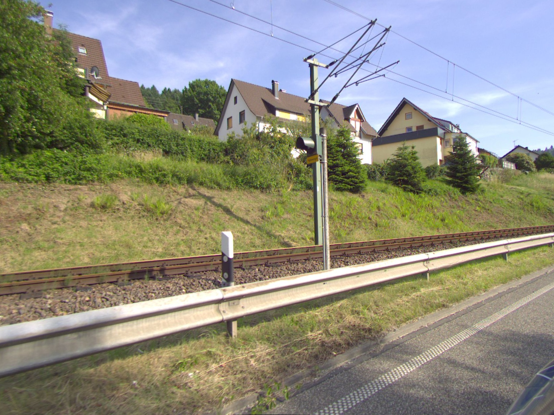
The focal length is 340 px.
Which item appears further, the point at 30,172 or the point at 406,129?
the point at 406,129

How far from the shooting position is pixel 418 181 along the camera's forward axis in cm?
2945

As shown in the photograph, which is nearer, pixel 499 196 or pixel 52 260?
pixel 52 260

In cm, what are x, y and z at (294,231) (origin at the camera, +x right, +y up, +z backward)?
(79, -106, -1603)

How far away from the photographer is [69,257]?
33.3 ft

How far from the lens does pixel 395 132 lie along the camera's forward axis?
6167 centimetres

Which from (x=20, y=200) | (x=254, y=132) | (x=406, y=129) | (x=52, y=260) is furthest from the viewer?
(x=406, y=129)

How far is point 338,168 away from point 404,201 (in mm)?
6237

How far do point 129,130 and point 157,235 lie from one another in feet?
24.8

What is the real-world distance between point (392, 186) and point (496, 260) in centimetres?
1905

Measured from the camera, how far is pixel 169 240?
12.3 metres

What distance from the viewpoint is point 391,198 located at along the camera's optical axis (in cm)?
2470

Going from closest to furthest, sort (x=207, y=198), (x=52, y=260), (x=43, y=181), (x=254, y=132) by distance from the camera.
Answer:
(x=52, y=260), (x=43, y=181), (x=207, y=198), (x=254, y=132)

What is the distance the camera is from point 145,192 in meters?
14.7

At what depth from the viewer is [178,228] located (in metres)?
13.5

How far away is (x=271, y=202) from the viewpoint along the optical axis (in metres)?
18.1

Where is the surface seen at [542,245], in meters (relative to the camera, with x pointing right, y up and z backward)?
(8.16, -1.11, -10.70)

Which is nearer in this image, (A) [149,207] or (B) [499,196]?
(A) [149,207]

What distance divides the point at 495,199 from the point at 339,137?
19.4 m

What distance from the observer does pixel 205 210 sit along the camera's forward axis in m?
15.2

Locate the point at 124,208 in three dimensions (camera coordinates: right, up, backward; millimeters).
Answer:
(-5998, -31, -13363)

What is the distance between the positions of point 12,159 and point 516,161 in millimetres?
63549

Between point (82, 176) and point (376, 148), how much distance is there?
52921 millimetres
